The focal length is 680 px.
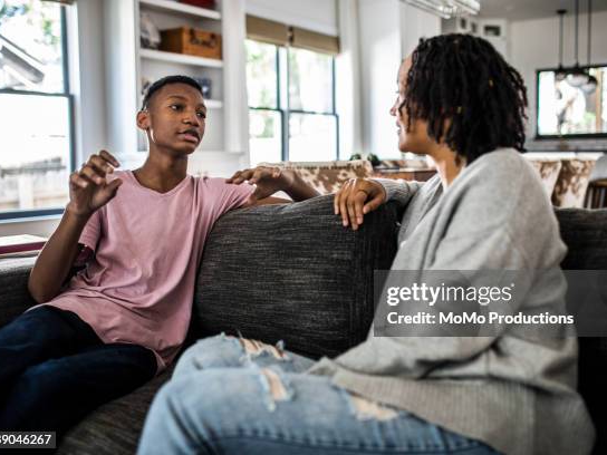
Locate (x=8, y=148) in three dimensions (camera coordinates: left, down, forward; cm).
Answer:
(199, -53, 461)

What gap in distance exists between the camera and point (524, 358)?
1066 millimetres

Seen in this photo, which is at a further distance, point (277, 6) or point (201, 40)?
point (277, 6)

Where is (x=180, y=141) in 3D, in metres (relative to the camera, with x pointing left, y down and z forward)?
(0.34, -0.24, 1.90)

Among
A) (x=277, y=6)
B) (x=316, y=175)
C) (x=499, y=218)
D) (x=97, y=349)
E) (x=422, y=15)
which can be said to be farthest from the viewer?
(x=422, y=15)

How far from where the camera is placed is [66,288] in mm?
1826

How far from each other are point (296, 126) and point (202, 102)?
565cm

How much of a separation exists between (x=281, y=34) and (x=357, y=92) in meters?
1.54

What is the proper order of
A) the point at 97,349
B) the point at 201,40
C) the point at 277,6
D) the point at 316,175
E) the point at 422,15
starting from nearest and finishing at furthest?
1. the point at 97,349
2. the point at 316,175
3. the point at 201,40
4. the point at 277,6
5. the point at 422,15

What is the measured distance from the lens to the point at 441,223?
117 cm

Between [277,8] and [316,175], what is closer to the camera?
[316,175]

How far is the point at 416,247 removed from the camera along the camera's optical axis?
122cm

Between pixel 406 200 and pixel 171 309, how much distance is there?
680 mm

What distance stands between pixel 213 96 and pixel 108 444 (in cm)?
495

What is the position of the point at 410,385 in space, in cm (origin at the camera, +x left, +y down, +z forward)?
(-17, 24, 105)

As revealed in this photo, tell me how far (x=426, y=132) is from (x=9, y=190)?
398 centimetres

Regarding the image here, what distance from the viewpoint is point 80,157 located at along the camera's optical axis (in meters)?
5.01

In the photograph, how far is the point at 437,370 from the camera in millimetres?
1082

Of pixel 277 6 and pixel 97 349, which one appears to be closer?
pixel 97 349

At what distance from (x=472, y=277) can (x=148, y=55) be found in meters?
4.57

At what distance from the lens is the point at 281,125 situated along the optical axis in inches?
288

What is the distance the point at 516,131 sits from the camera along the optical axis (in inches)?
50.2

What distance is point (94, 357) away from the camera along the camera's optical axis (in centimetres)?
152
